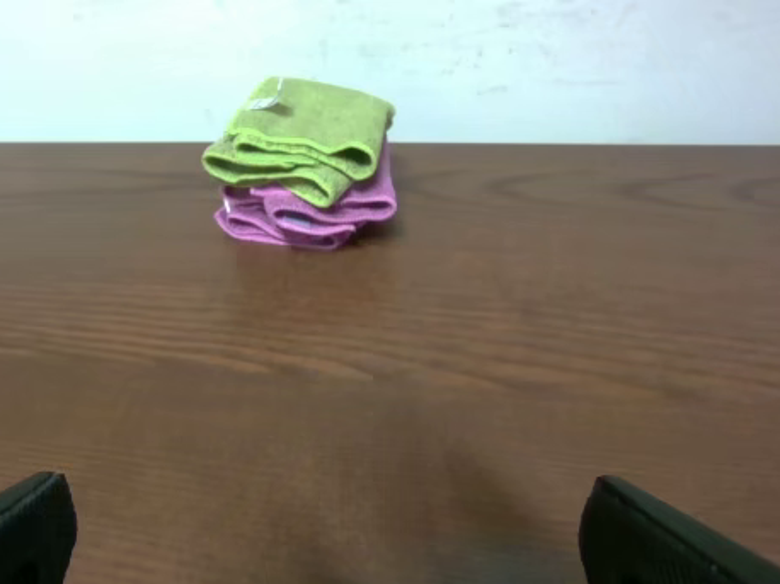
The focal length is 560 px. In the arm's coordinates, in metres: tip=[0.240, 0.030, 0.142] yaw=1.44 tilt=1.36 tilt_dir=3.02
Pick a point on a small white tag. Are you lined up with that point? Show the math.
Small white tag: at (263, 103)
Spot straight below the gripper: below the image
Error right in the image ≈ -0.049 m
Error up in the image ≈ 0.383 m
Image right, in the arm's axes = (cos(yaw), sin(yaw)) = (cos(1.44), sin(1.44)) = (0.130, 0.991)
Image up, in the arm's axes = (-sin(yaw), cos(yaw)) = (-0.991, 0.130)
Move = error right × image right + error up × image up = -0.049 × (0.130, 0.991) + 0.383 × (-0.991, 0.130) = (-0.386, 0.001) m
Goal = tip + move = (0.240, 0.030) + (-0.386, 0.001) = (-0.146, 0.031) m
Length of the move = √((-0.386)² + 0.001²) = 0.386 m
Lined up (within 0.02 m)? 0.386 ≥ 0.02, so no
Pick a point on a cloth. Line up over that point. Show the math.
Cloth: at (305, 143)
Spot straight below the gripper: below the image
Error right in the image ≈ -0.016 m
Error up in the image ≈ 0.333 m
Image right, in the arm's axes = (cos(yaw), sin(yaw)) = (cos(1.44), sin(1.44)) = (0.130, 0.991)
Image up, in the arm's axes = (-sin(yaw), cos(yaw)) = (-0.991, 0.130)
Move = error right × image right + error up × image up = -0.016 × (0.130, 0.991) + 0.333 × (-0.991, 0.130) = (-0.332, 0.027) m
Goal = tip + move = (0.240, 0.030) + (-0.332, 0.027) = (-0.092, 0.057) m
Length of the move = √((-0.332)² + 0.027²) = 0.333 m
Lined up before the move (within 0.02 m)? 0.333 ≥ 0.02, so no
